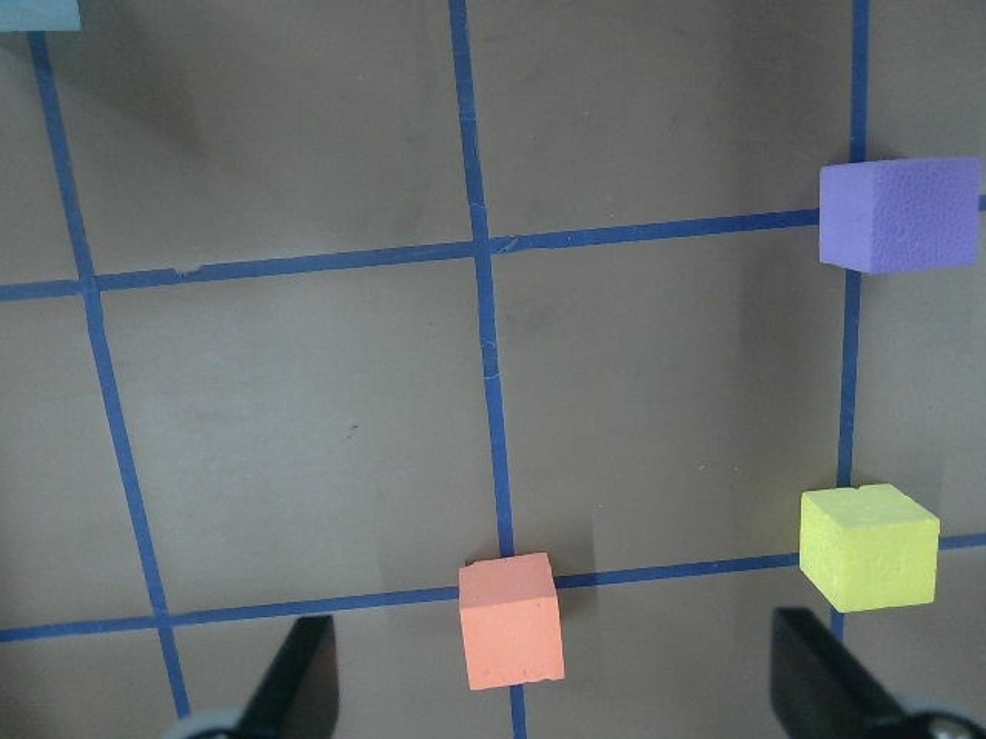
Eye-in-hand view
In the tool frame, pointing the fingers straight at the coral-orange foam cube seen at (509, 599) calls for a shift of 0.2 in to the left and 4.5 in down.
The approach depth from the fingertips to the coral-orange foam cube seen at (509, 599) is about 10.6 in.
